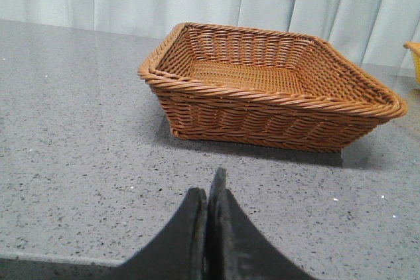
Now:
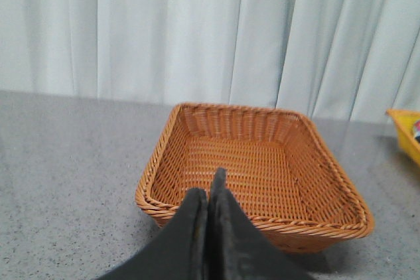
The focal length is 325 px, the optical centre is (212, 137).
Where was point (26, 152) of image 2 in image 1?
[16, 62]
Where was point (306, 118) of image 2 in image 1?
[321, 40]
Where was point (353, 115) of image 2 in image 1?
[366, 57]
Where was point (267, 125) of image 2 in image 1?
[278, 50]
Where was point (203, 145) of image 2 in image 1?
[209, 67]
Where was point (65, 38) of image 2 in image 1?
out of view
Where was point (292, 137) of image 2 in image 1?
[305, 61]
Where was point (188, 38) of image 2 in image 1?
out of view
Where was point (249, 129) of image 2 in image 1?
[258, 54]
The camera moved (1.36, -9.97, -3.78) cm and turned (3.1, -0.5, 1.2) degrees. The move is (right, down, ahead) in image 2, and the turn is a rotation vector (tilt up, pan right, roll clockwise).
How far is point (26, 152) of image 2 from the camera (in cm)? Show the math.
Same point in image 1: (16, 62)
Lens distortion: small
Corrected for the turn = (16, 62) rotated by (-3.1, 0.5, -1.2) degrees = (21, 85)
Disparity in y = 85 - 152 = -67 px
Pixels from centre = 85 - 137 = -52 px
Depth = (focal length × move down - pixels from centre × move ahead) / disparity = (325 × (-9.97) - (-52) × (-3.78)) / (-67) = (-3240.25 - 196.56) / (-67) = -3436.81 / (-67) = 51.3 cm
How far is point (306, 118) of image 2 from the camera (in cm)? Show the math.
Same point in image 1: (321, 40)
Lens distortion: small
Corrected for the turn = (321, 40) rotated by (-3.1, 0.5, -1.2) degrees = (321, 56)
Disparity in y = 56 - 118 = -62 px
Pixels from centre = 56 - 137 = -81 px
Depth = (focal length × move down - pixels from centre × move ahead) / disparity = (325 × (-9.97) - (-81) × (-3.78)) / (-62) = (-3240.25 - 306.18) / (-62) = -3546.43 / (-62) = 57.2 cm
